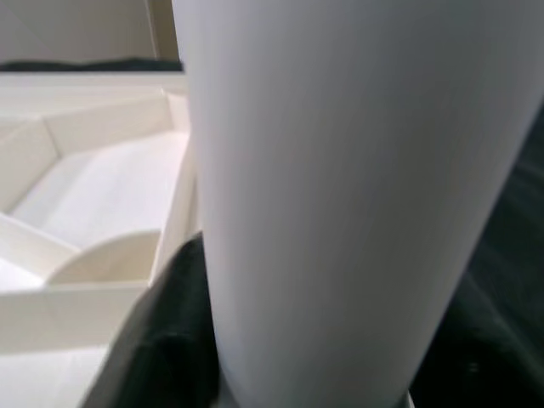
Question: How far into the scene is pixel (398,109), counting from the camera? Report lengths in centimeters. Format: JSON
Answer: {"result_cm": 3.9}

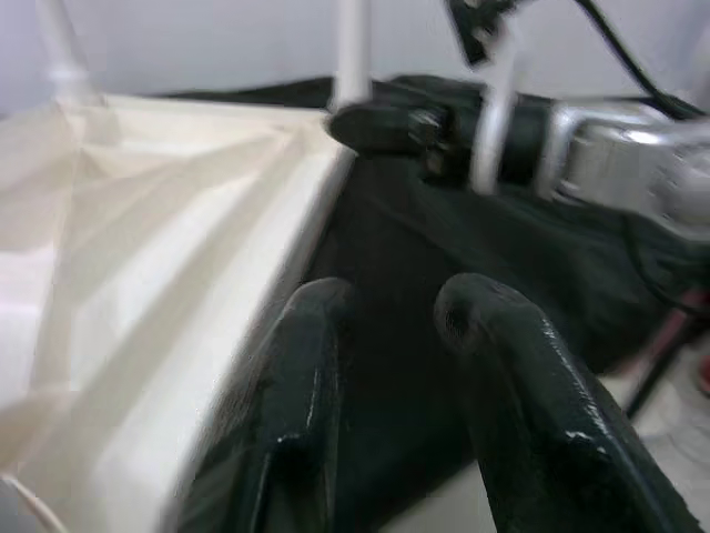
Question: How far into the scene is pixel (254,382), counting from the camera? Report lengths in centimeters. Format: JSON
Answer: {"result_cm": 6.3}

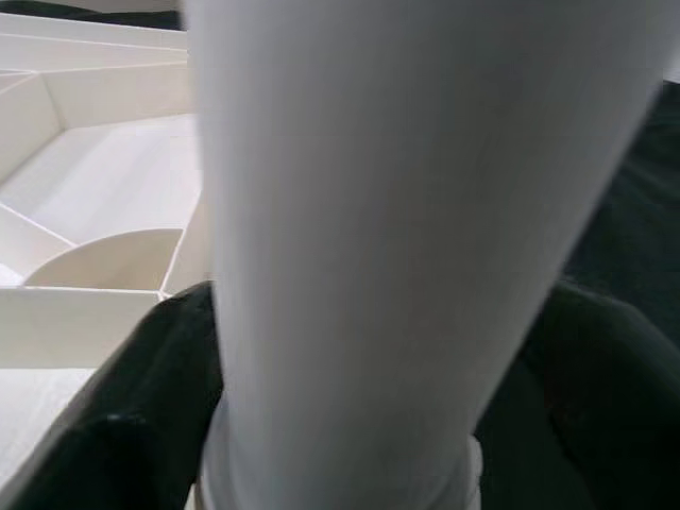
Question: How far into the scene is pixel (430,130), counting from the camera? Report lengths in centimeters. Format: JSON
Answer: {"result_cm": 3.9}

